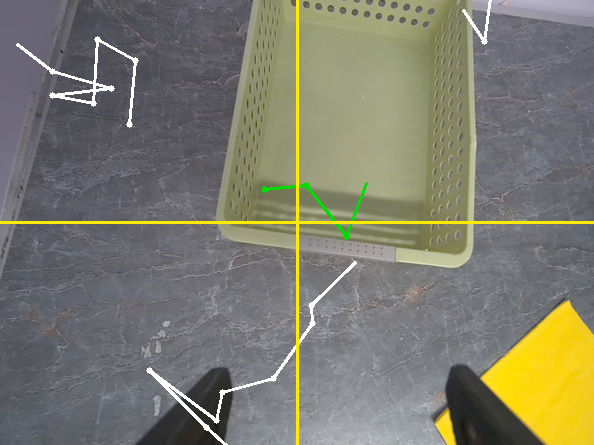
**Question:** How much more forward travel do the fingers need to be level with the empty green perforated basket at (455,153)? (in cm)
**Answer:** roughly 21.1 cm

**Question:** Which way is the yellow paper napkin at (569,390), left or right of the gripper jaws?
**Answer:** right

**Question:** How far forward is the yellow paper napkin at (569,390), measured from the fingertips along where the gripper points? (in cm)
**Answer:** roughly 12.9 cm

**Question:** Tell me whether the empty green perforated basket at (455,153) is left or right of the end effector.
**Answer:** right

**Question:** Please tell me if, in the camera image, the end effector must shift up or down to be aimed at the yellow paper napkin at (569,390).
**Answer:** down

